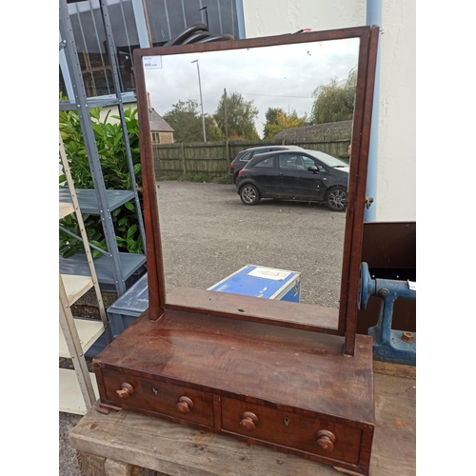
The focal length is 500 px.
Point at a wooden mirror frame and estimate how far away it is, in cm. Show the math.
Position in the image: (351, 194)
Opposite edges: (246, 320), (303, 34)
Apparent size = sqrt((303 - 246)^2 + (320 - 34)^2) = 292 px
True size ≈ 60.0 cm
Depth = focal length * true size / apparent size = 500 * 60.0 / 292 = 102.7 cm
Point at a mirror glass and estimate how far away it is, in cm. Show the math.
Position in the image: (244, 123)
Opposite edges: (257, 296), (259, 47)
Apparent size = sqrt((259 - 257)^2 + (296 - 47)^2) = 249 px
True size ≈ 54.4 cm
Depth = focal length * true size / apparent size = 500 * 54.4 / 249 = 109.2 cm
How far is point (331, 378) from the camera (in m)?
1.01
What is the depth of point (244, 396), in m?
0.97
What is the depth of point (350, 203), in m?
1.00
